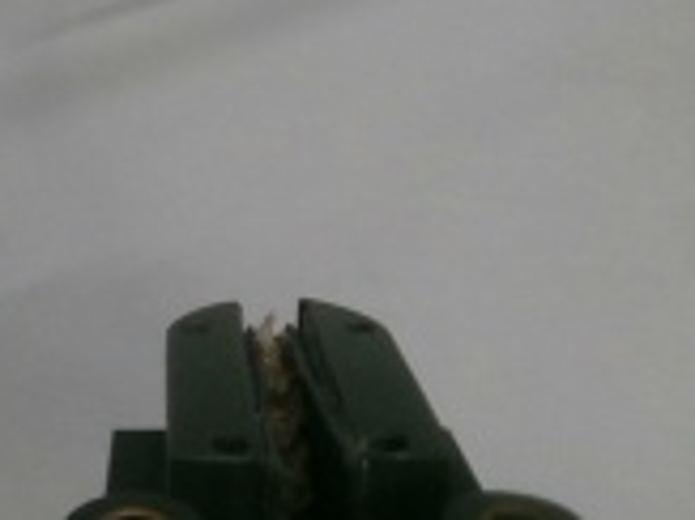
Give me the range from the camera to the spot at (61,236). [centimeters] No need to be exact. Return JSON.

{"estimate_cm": 15}

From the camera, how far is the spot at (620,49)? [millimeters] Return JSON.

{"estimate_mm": 213}

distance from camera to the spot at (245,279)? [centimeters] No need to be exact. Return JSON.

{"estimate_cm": 15}

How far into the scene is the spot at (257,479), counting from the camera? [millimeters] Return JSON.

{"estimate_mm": 77}

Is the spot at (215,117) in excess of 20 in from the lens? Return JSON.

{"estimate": false}

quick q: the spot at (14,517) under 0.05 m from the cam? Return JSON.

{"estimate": false}

